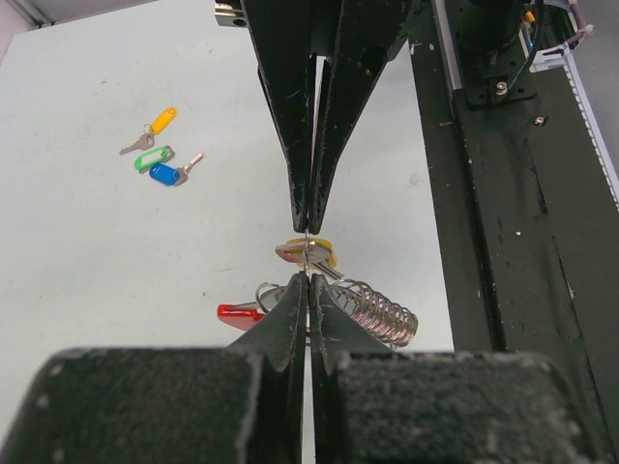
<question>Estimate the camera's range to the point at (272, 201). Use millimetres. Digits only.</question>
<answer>435</answer>
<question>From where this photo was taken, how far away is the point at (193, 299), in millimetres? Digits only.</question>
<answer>409</answer>
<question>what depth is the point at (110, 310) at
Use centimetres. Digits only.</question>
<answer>42.8</answer>
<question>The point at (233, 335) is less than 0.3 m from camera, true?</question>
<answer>no</answer>
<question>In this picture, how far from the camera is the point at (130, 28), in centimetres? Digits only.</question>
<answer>63.7</answer>
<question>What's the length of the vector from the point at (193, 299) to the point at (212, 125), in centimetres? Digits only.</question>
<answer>23.6</answer>
